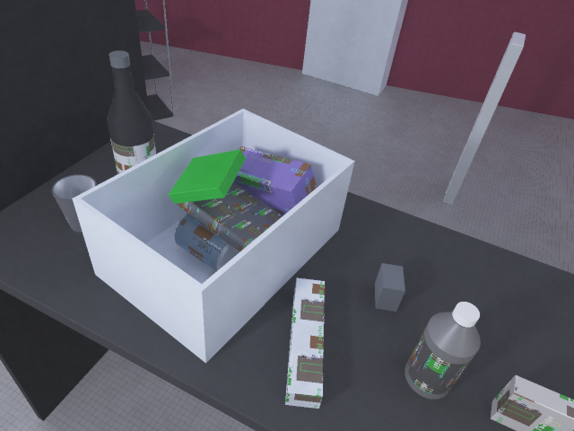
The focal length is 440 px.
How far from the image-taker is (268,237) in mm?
629

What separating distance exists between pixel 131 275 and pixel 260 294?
199 millimetres

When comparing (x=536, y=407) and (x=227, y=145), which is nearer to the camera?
(x=536, y=407)

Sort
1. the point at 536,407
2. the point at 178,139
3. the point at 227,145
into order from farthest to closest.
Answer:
the point at 178,139 → the point at 227,145 → the point at 536,407

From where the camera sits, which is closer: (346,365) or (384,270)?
(346,365)

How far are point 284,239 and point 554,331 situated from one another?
1.625 ft

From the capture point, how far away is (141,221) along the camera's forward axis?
2.549 ft

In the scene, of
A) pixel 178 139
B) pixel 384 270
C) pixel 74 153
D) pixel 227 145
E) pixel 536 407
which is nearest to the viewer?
pixel 536 407

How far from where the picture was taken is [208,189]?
2.253 ft

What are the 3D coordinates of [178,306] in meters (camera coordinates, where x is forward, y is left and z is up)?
(0.609, 0.150, -0.126)

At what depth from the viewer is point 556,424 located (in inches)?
22.75

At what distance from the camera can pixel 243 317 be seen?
0.69m

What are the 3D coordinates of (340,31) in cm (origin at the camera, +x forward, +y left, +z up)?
(272.6, -33.0, 113.4)

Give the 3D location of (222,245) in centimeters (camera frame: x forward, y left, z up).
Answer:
(73.3, 10.7, -5.0)

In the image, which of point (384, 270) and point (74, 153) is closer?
point (384, 270)

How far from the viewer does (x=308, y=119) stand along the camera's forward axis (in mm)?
2556

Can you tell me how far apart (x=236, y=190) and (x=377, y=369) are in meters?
0.39

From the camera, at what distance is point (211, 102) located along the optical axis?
8.525ft

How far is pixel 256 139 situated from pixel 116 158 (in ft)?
0.89

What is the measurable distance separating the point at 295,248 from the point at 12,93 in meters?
0.57

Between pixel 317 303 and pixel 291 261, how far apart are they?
88 mm

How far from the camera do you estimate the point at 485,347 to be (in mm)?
718

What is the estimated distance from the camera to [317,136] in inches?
95.78
